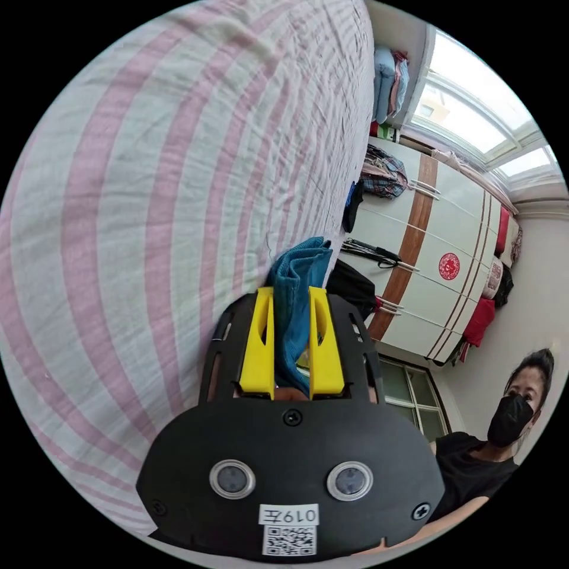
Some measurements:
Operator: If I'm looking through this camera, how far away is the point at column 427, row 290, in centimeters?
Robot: The camera is 167.7 cm from the point at column 427, row 290.
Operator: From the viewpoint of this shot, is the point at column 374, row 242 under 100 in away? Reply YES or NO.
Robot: YES
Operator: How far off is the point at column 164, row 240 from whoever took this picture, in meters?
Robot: Depth: 0.066 m.
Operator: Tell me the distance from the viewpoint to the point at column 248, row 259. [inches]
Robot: It's about 5.8 in away.
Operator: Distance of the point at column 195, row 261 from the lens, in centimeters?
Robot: Somewhere near 9.1 cm.
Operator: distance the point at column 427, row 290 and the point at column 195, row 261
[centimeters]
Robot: They're about 240.7 cm apart.
